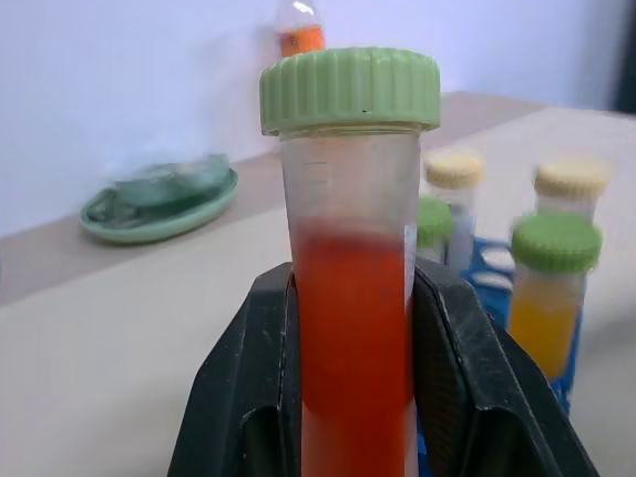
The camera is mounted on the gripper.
(1) Find the distance between point <284, 152> and the camera. Use millimetres. Digits only.
Solution: 81
(2) Tell me the distance from the viewpoint to point <432, 120>. Use millimetres. Digits only.
Solution: 77
(3) I want to know how far point <284, 152> is from point <269, 27>. Use millimetres. Digits only.
Solution: 627
(4) Estimate the true distance between point <454, 381> and point <432, 120>. Use millimetres. Digits only.
Solution: 44
(5) What distance separates point <354, 154> from the camera, in millimetres? Digits only.
Solution: 73
(6) Point <242, 211> or point <269, 27>, farther from camera?
Solution: point <269, 27>
(7) Need depth of point <290, 82> from the camera. Use millimetres. Digits only.
Solution: 72
(8) How far off is point <454, 381> from whoever took this picture, in millimetres? Digits only.
Solution: 63
